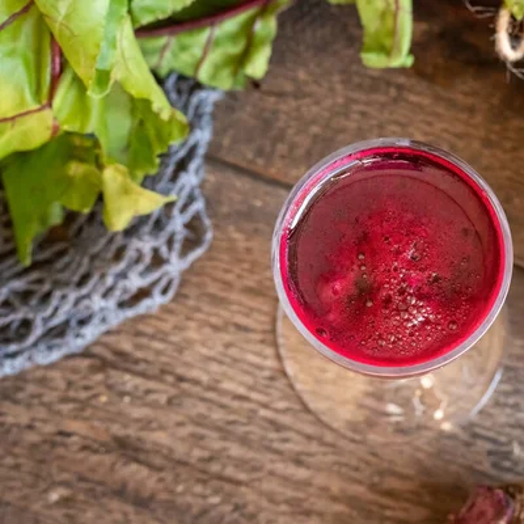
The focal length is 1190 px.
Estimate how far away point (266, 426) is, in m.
0.435
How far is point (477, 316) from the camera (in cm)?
35.3
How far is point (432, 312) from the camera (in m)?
0.353
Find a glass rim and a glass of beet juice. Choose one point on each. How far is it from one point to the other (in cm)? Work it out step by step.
Glass rim: at (392, 368), depth ≈ 34.7 cm
Glass of beet juice: at (391, 288), depth ≈ 35.3 cm
Gap across the image ≈ 2.3 cm
Depth gap = 35.3 − 34.7 = 0.6 cm
Total distance = √(gap across the image² + depth gap²) = √(2.3² + 0.6²) = 2.4 cm
